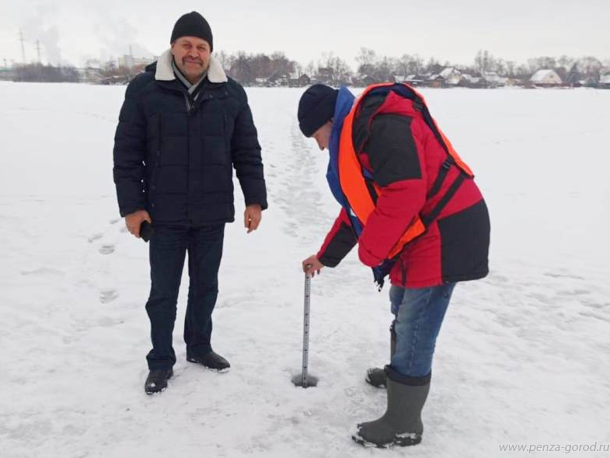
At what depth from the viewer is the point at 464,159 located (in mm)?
13575

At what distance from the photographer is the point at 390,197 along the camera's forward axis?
89.7 inches

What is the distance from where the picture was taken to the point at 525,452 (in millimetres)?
2780

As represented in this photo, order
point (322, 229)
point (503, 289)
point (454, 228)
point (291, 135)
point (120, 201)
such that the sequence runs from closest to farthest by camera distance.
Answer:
point (454, 228) → point (120, 201) → point (503, 289) → point (322, 229) → point (291, 135)

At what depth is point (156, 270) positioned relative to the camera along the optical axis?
3.26 metres

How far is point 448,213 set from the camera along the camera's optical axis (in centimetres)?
244

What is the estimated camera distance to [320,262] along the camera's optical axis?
3.12m

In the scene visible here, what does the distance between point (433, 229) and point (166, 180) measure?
1.67 m

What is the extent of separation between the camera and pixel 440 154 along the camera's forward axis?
2.42 meters

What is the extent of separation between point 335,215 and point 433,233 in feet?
16.9

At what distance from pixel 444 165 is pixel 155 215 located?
1.79 metres

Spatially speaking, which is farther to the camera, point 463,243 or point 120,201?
point 120,201

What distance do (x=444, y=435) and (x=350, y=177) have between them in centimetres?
162

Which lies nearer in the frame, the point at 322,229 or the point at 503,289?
the point at 503,289

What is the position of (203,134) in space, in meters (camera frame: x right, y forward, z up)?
(-0.64, 3.15, 0.60)

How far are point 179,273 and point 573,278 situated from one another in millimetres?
4196

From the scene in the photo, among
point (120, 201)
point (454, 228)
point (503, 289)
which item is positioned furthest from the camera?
point (503, 289)

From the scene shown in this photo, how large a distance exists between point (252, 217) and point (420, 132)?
152cm

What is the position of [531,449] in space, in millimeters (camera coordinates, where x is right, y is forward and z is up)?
(1263, 2794, -1233)

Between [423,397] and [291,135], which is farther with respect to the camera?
[291,135]

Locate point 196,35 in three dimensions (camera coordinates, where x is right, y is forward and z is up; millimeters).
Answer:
(-654, 3032, 1172)

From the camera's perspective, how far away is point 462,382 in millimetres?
3403

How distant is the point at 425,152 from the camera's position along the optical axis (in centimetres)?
239
